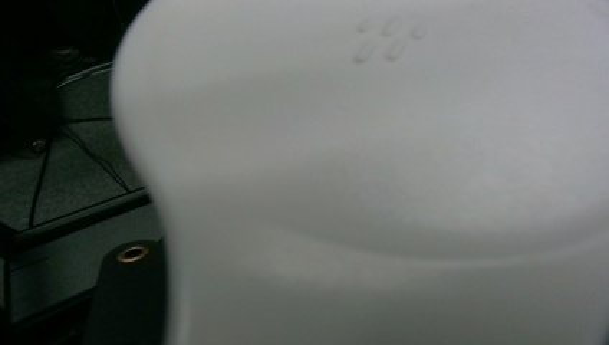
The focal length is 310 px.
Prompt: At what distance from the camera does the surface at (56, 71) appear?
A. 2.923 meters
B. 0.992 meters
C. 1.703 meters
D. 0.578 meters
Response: C

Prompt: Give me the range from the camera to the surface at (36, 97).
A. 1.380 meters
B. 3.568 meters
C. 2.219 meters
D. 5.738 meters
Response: A

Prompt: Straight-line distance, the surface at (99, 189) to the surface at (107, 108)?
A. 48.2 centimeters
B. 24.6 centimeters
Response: A

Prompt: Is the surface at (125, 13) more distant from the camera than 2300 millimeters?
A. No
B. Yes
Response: A

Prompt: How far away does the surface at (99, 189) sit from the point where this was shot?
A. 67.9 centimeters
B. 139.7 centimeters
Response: B

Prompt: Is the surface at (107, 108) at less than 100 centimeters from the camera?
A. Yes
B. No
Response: B

